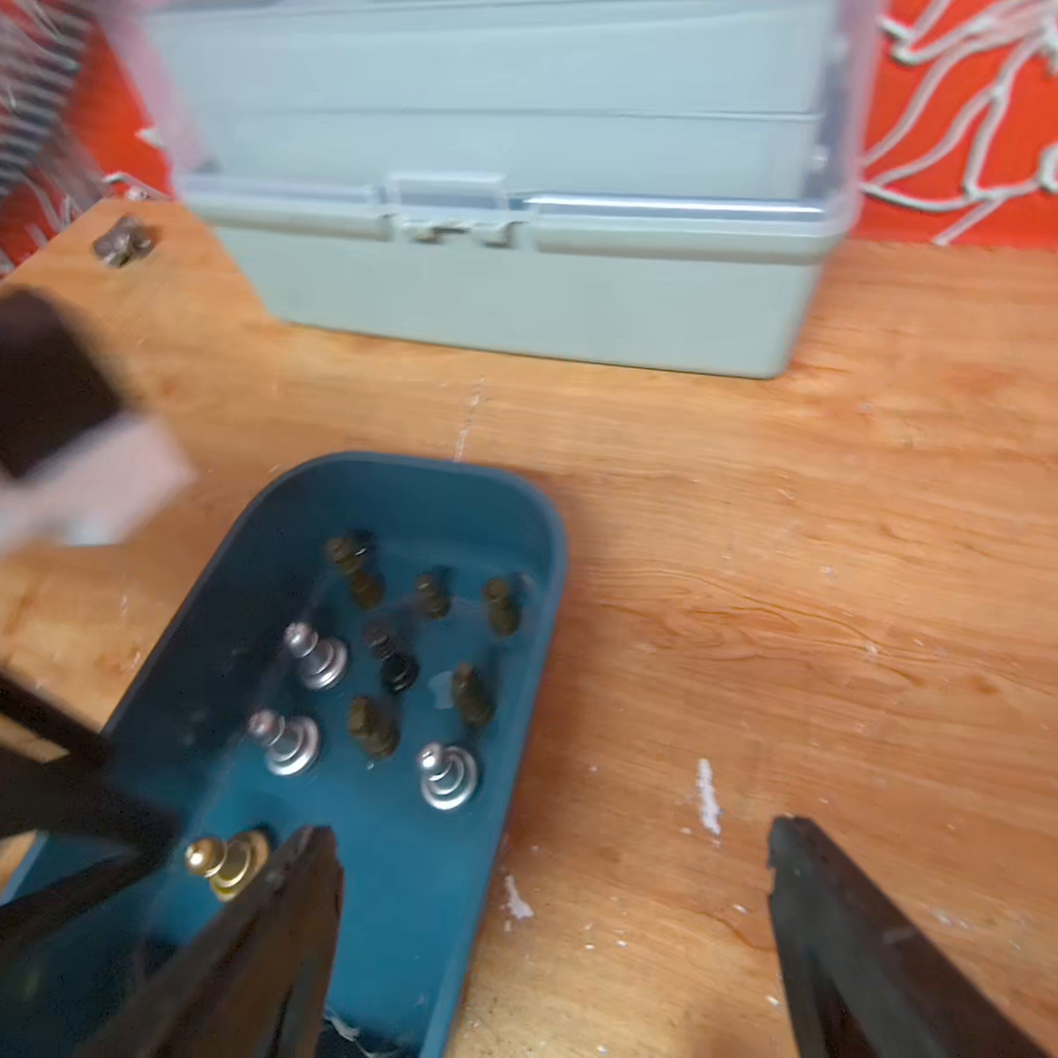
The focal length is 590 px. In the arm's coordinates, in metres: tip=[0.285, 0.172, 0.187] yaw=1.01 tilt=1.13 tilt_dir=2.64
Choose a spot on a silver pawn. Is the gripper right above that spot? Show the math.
Silver pawn: at (321, 655)
Where the gripper would land: (609, 946)
Offset right in the image ≈ -0.140 m
Offset up in the image ≈ 0.113 m
Image right, in the arm's axes = (cos(yaw), sin(yaw)) = (cos(1.01), sin(1.01)) = (0.532, 0.847)
Image up, in the arm's axes = (-sin(yaw), cos(yaw)) = (-0.847, 0.532)
Move = offset right · image right + offset up · image up = -0.140 · (0.532, 0.847) + 0.113 · (-0.847, 0.532) = (-0.170, -0.058) m
Goal = tip + move = (0.285, 0.172) + (-0.170, -0.058) = (0.115, 0.114) m
Length of the move = √((-0.170)² + (-0.058)²) = 0.180 m
Lined up (within 0.02 m)? 0.180 ≥ 0.02, so no
